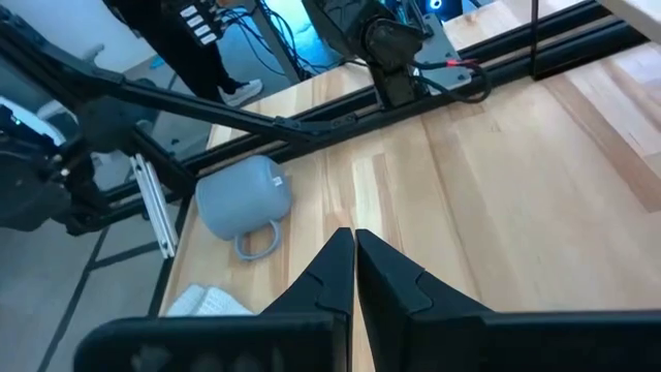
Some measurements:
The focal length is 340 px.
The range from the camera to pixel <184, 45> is 166.3 centimetres.
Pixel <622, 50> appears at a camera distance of 36.5 centimetres.
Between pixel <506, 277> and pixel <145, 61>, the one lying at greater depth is pixel <145, 61>.
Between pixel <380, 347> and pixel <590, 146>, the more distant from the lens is pixel <590, 146>.
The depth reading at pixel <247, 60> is 224.3 centimetres.
